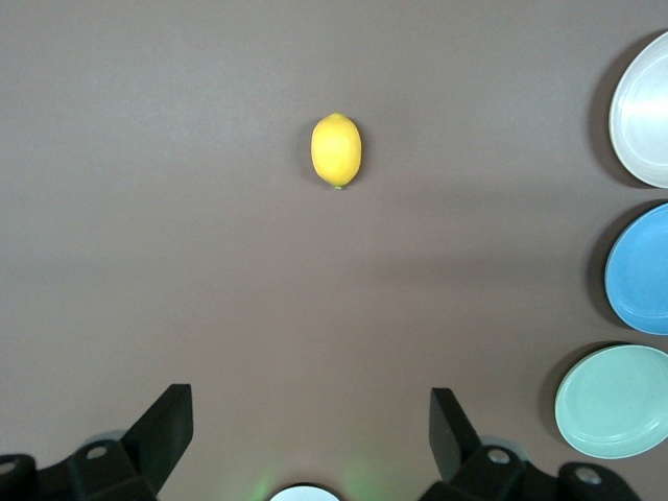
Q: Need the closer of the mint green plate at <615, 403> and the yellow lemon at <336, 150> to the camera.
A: the yellow lemon
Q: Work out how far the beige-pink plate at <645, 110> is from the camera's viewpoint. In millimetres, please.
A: roughly 516 mm
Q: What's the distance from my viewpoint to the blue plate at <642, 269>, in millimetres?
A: roughly 569 mm
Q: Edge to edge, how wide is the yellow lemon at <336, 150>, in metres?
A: roughly 0.062 m
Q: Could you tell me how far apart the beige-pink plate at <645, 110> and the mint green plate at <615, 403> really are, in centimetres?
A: roughly 43.3 cm
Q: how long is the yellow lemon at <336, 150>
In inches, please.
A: roughly 3.6 in
